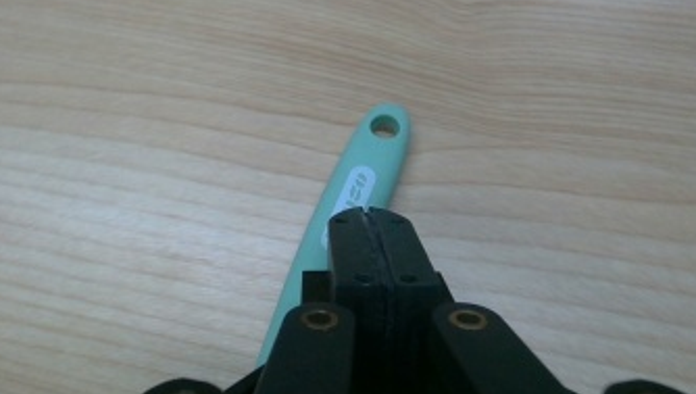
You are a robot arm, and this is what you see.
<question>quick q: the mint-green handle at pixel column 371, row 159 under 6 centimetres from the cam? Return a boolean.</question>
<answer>false</answer>
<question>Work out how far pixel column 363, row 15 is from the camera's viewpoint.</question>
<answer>about 15.0 centimetres</answer>
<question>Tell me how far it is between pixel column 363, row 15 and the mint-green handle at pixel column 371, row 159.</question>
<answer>about 6.9 centimetres</answer>
